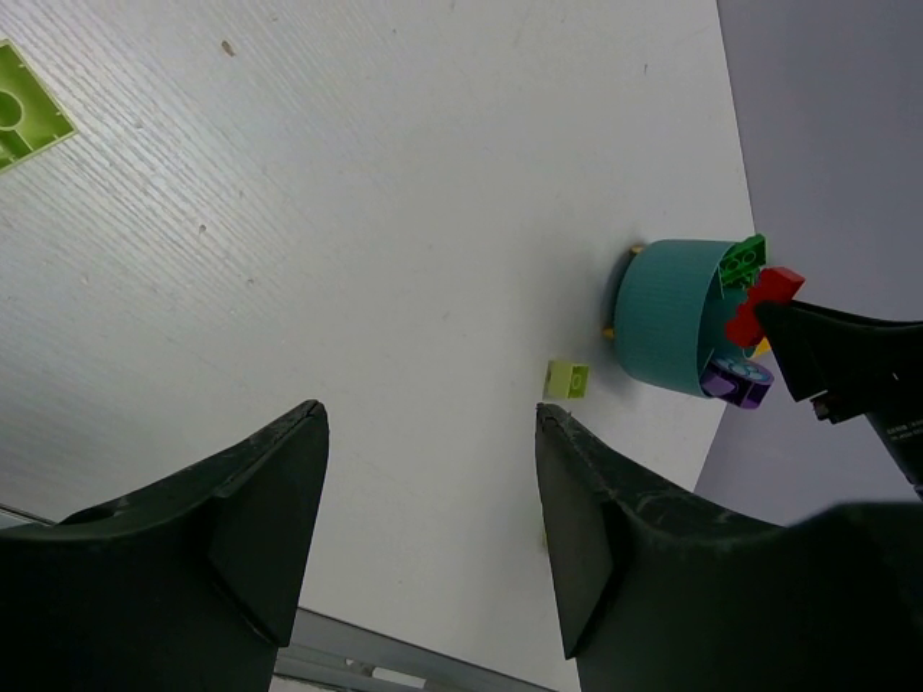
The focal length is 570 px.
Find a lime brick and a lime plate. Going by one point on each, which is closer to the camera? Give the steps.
Lime brick: at (566, 379), depth ≈ 48.0 cm
Lime plate: at (25, 108), depth ≈ 18.8 cm
Depths: 18.8 < 48.0
Closer: lime plate
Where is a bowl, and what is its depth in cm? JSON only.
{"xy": [671, 312], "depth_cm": 49.0}
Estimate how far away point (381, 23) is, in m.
0.304
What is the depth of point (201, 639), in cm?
7.6
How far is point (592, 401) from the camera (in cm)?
56.2
